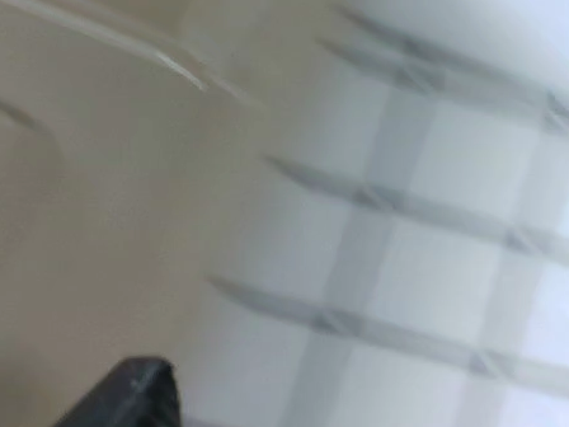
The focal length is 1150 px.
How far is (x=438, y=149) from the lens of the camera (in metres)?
0.346

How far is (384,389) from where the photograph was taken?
33.5cm

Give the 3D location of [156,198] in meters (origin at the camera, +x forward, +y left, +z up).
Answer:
(0.339, 0.037, 0.004)

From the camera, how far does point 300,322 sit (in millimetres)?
336

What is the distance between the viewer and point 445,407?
1.100 ft

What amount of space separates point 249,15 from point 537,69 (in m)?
0.090

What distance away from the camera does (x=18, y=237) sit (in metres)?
0.335

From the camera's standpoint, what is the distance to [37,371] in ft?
1.084

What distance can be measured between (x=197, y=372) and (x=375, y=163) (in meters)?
0.080

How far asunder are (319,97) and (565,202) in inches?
3.22

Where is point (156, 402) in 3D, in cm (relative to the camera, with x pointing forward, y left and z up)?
(10.7, 1.1, -1.7)

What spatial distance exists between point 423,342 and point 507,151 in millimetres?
63

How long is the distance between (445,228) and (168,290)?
0.083m

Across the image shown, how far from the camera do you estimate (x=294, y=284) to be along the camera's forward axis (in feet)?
1.108

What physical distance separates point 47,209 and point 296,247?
7.1 cm

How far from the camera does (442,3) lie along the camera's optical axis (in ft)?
1.136

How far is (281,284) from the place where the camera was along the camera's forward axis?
337 millimetres

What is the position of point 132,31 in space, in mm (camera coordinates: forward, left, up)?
(344, 45, 54)
